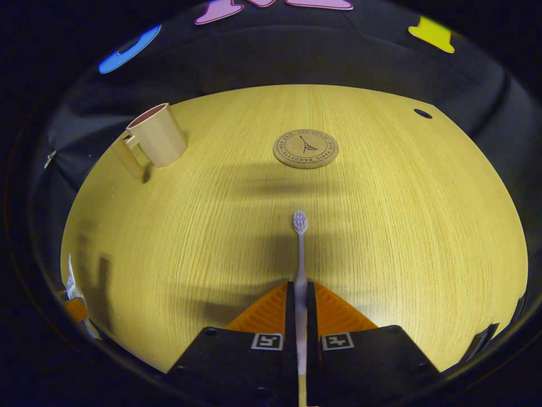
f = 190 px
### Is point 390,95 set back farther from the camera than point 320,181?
Yes

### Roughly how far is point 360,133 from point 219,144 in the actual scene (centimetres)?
Around 22.6 cm

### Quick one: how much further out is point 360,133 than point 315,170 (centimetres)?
Around 3.7 cm

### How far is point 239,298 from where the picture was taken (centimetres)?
Around 13.9 cm

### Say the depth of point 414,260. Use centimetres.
Around 12.9 cm

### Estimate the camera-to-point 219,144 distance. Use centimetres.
Around 26.8 cm

